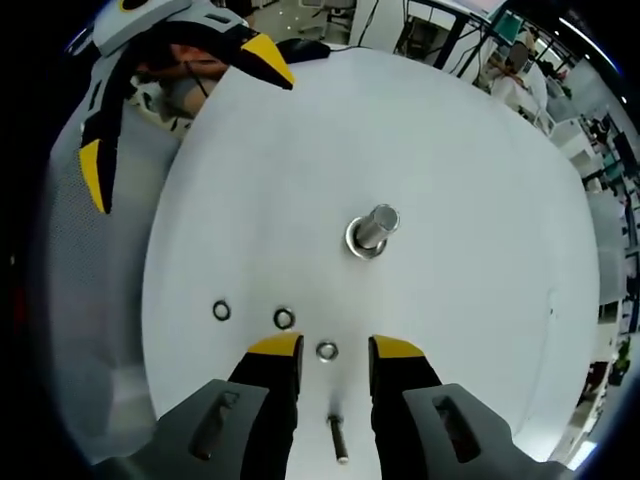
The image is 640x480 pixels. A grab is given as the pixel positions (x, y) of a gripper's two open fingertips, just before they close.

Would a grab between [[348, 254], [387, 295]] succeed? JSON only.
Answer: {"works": false, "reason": "misses"}

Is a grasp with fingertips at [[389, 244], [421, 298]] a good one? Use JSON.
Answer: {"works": false, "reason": "finger_hits_object"}

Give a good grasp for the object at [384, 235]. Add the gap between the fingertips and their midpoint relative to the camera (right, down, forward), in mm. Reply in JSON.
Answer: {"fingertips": [[352, 213], [392, 251]], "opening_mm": 42, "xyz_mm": [34, -9, 155]}

